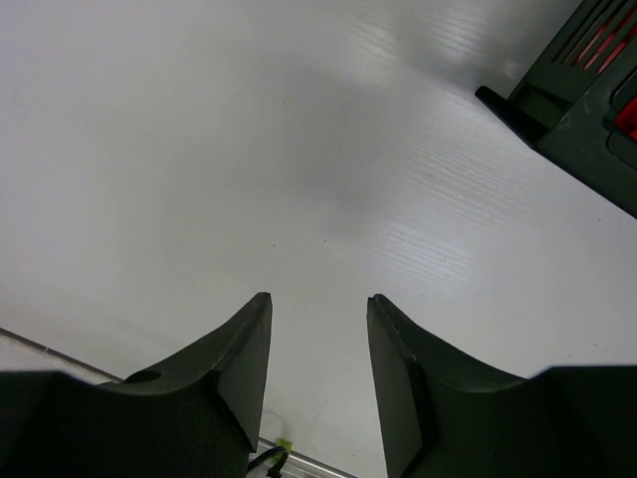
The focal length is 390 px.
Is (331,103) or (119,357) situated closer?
(331,103)

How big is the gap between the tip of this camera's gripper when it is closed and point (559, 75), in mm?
142

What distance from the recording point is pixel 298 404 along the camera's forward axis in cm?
39.2

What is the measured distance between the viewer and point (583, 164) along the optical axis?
121mm

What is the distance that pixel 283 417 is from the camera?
405 mm

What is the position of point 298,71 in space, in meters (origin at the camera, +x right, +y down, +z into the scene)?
(-0.017, -0.109, 0.245)

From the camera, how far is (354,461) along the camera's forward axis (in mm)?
418

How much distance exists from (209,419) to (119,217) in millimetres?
303

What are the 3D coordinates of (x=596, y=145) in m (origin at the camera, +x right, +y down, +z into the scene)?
(0.082, -0.030, 0.118)

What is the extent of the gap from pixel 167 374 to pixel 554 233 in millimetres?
268

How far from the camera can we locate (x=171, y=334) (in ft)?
1.238

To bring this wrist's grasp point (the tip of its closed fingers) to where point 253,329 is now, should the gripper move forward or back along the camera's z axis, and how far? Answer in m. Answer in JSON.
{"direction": "back", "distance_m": 0.043}

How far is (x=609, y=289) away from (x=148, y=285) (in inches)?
14.58

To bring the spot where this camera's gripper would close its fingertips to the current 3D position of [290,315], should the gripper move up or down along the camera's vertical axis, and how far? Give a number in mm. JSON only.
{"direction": "down", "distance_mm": 40}

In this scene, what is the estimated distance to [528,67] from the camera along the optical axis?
8.73 inches

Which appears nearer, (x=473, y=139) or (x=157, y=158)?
(x=473, y=139)

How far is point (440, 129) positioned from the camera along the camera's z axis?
246 millimetres

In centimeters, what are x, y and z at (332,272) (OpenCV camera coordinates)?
(0.6, 2.2, 31.1)

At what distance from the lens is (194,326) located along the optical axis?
1.202 feet

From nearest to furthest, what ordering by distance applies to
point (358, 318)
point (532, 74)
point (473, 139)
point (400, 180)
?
point (532, 74) → point (473, 139) → point (400, 180) → point (358, 318)

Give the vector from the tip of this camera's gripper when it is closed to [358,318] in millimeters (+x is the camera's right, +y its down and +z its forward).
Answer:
(30, 40, 178)

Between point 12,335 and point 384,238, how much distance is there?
42.2 centimetres

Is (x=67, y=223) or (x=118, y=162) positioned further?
(x=67, y=223)

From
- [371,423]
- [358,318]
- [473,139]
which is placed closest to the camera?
[473,139]

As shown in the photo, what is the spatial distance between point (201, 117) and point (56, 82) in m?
0.111

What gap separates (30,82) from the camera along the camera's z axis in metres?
0.282

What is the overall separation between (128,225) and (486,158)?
28.1 centimetres
